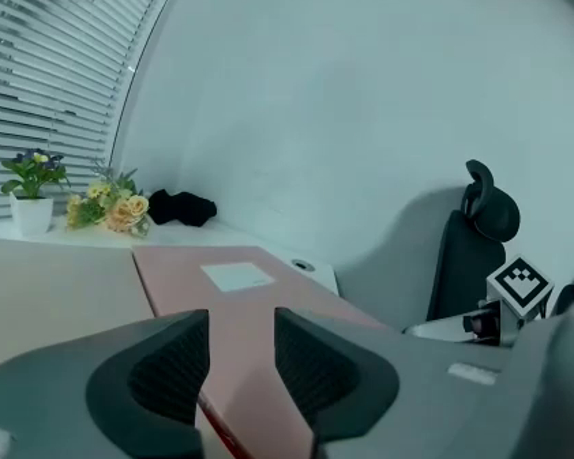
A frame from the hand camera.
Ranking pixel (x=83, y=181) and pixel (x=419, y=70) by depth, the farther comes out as pixel (x=419, y=70).
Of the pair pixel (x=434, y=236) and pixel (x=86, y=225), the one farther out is pixel (x=434, y=236).
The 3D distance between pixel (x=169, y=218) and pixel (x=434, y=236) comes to 802 millimetres.
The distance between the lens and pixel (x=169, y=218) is 526 millimetres.
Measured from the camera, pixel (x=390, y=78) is 531 millimetres away.
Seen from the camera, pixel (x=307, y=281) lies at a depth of 312 millimetres.
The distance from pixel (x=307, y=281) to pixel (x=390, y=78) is 662 millimetres.
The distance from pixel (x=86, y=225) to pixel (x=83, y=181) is 147 millimetres.
